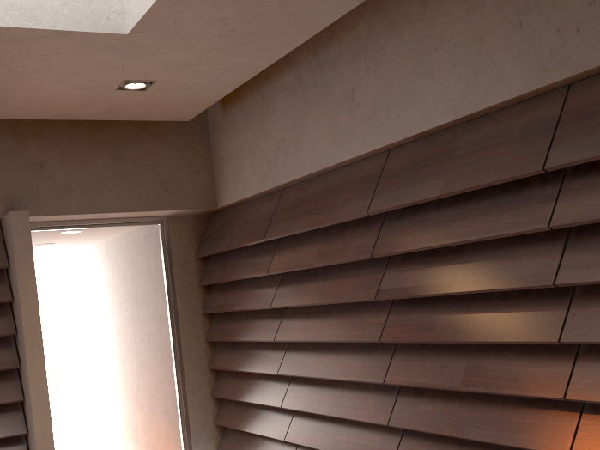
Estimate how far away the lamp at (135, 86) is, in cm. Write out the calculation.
Edge pixels: (118, 85), (151, 86)
Physical span ≈ 16.0 cm
Span in the image = √((151 − 118)² + (86 − 85)²) = 33 px
Focal length ≈ 760 px
Distance from the camera = focal length × physical span ÷ span in the image = 760 × 16.0 ÷ 33 = 368.5 cm
